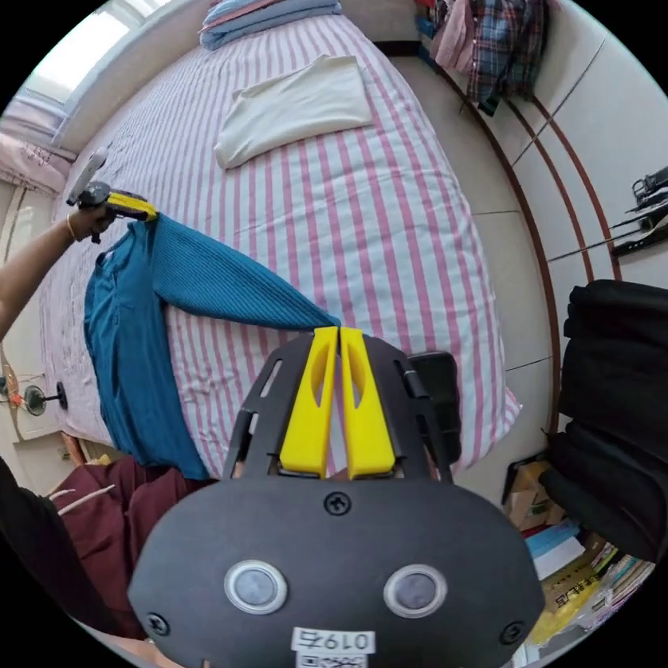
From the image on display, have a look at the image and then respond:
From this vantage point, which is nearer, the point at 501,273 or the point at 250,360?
the point at 250,360

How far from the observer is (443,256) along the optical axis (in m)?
0.26

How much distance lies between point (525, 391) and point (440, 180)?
3.078ft

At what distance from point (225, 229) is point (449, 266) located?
353 mm

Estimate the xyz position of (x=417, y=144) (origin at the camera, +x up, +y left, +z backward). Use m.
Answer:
(0.283, -0.123, -0.247)

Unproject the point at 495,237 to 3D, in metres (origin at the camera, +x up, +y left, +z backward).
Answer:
(0.395, -0.664, -0.723)

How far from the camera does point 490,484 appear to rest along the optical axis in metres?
0.78

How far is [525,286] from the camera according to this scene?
27.67 inches

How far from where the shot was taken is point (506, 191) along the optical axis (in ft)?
2.21

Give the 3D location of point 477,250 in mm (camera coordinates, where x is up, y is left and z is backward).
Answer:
(117, -202, -261)

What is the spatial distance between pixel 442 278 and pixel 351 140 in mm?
256

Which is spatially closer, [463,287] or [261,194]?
[463,287]

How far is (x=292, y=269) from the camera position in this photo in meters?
0.30

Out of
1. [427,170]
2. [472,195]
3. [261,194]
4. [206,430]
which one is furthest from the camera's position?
[472,195]

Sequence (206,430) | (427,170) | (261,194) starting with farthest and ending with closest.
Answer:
(206,430) → (261,194) → (427,170)

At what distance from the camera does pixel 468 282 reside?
0.26 m

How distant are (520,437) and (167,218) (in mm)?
1439

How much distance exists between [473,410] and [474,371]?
0.06 m

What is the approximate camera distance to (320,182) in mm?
286

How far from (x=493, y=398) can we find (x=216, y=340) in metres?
0.44

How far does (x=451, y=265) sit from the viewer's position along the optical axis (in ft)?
0.84

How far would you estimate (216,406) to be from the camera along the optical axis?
0.36 m

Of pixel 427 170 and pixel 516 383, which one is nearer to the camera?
pixel 427 170
